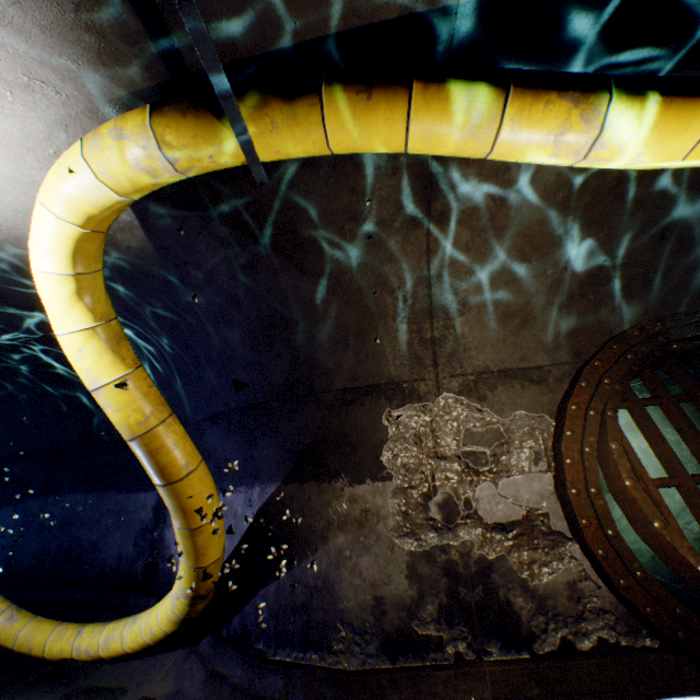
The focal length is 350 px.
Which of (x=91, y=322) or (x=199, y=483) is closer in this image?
(x=91, y=322)

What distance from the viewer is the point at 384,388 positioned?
3.68 meters

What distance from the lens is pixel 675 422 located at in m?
3.19

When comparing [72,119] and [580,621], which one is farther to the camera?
[580,621]

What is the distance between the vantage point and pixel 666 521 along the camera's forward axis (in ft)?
8.72

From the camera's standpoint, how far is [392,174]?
2854 millimetres

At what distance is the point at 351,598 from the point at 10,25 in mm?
4546

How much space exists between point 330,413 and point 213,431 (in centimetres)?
193

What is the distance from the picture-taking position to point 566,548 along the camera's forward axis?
10.7 ft

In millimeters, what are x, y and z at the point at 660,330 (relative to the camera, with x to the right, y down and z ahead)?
(3063, -189, 3457)

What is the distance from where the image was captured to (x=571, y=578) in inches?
125

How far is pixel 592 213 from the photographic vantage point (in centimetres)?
315

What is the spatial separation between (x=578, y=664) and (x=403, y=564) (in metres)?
1.58

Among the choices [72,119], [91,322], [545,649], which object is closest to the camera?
[72,119]

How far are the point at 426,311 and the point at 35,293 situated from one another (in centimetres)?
453

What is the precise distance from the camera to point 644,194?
306 cm

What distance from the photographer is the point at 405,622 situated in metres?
3.21

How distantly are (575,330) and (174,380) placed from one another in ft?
17.3

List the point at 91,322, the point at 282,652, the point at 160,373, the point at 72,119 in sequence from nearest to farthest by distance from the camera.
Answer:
the point at 72,119
the point at 91,322
the point at 282,652
the point at 160,373

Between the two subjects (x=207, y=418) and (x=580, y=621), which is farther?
(x=207, y=418)

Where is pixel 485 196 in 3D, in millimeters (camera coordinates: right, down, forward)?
(1167, -1327, 3023)

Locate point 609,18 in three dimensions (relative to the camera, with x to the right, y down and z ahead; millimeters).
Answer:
(1439, -1839, 1939)

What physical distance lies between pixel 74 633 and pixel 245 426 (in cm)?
393
